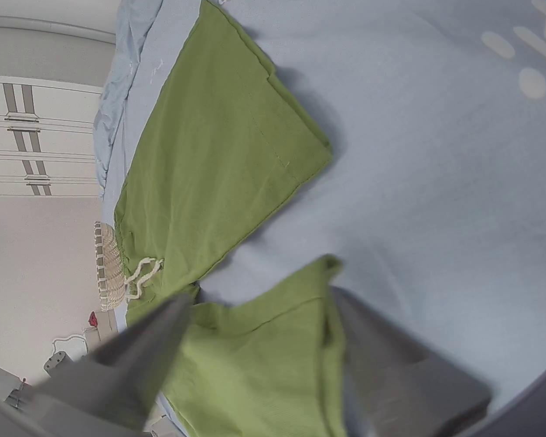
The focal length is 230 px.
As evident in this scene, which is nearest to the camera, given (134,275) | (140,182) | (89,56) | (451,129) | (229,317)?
(451,129)

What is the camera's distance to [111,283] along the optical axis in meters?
0.492

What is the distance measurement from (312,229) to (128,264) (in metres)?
0.420

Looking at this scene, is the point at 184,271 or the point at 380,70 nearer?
the point at 380,70

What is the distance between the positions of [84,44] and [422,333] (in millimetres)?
1921

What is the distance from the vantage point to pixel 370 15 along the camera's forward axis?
0.260ft

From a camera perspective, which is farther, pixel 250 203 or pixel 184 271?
pixel 184 271

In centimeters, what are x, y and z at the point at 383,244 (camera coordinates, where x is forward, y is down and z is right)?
(9.5, 1.2, 4.8)

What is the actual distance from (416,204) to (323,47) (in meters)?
0.093

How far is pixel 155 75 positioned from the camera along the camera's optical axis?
32.3 centimetres

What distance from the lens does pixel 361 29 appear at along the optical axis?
8.4cm

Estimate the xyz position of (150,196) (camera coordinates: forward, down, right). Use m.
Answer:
(0.268, -0.026, -0.160)

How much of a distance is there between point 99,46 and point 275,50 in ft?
5.764

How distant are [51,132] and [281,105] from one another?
1.849 meters

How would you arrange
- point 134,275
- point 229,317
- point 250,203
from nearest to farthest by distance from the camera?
point 250,203
point 229,317
point 134,275

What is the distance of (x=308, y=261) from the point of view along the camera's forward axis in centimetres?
12.5

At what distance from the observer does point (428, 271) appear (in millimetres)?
82

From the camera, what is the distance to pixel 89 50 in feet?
2.999

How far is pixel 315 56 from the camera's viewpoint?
0.345ft

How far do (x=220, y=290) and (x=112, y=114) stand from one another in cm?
80.9

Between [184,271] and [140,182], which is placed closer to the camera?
[184,271]

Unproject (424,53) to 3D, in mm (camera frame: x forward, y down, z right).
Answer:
(69, -64, 65)

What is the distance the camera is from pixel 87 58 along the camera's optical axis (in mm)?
897
